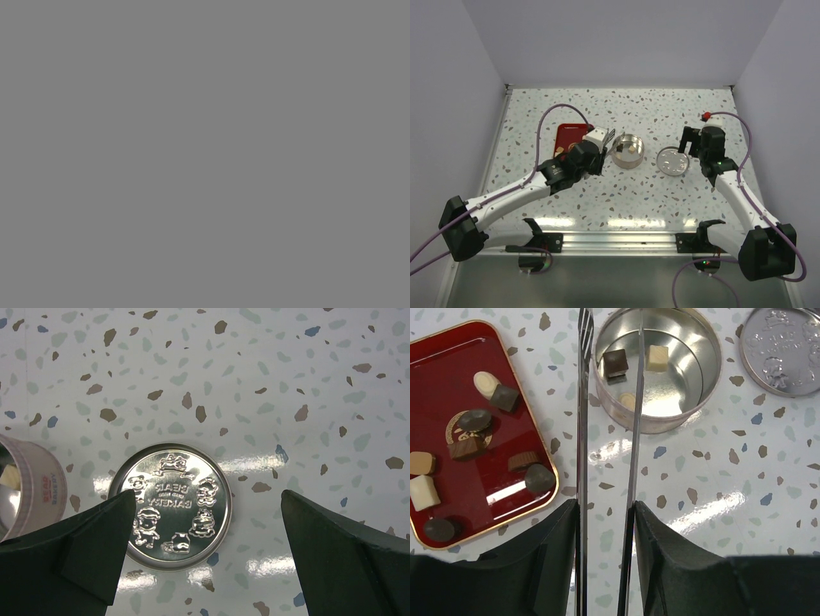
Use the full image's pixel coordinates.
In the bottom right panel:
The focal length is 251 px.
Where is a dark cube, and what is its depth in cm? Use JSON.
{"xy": [616, 363], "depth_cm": 29.2}
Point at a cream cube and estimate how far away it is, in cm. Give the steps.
Location: (657, 358)
Endpoints: (656, 371), (658, 346)
Size in pixels = √((658 − 656)² + (371 − 346)²) = 25 px
Actual size ≈ 2.9 cm
Depth = focal length × actual size ÷ size in pixels = 251 × 2.9 ÷ 25 = 29.1 cm
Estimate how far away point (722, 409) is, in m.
0.318
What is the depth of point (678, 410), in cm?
31.3
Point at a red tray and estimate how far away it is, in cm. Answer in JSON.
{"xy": [448, 366], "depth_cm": 30.8}
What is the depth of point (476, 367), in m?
0.309
